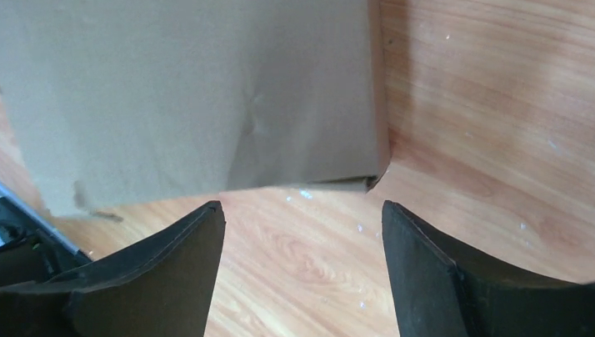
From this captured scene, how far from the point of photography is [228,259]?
0.906 ft

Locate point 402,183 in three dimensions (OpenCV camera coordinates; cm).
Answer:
(5.5, 0.8, 18.9)

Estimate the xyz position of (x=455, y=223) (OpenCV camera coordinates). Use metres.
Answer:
(0.081, 0.028, 0.181)

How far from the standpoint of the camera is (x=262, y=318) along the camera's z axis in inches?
10.91

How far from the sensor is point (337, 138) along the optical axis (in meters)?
0.16

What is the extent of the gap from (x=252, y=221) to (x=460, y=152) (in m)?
0.14

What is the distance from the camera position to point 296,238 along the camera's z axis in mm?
236

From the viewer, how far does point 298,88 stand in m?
0.16

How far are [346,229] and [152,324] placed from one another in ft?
0.48

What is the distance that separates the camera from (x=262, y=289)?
10.51 inches

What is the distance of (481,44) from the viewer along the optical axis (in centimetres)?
15.2

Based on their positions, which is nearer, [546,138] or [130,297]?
[130,297]

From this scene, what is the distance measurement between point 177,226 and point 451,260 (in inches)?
3.15

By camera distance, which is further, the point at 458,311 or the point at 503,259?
the point at 503,259

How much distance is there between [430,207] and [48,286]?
0.17 meters

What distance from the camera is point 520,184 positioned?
0.16 metres

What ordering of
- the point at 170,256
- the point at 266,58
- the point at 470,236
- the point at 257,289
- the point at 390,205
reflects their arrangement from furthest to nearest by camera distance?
the point at 257,289 > the point at 470,236 > the point at 266,58 > the point at 390,205 > the point at 170,256

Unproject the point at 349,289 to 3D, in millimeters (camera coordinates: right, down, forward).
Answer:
(33, 77, 228)

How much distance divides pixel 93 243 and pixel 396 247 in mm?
357

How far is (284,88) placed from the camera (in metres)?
0.16

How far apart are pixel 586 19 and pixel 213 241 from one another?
6.46 inches

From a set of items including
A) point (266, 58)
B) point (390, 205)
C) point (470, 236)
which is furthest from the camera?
point (470, 236)

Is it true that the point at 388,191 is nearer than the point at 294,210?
Yes
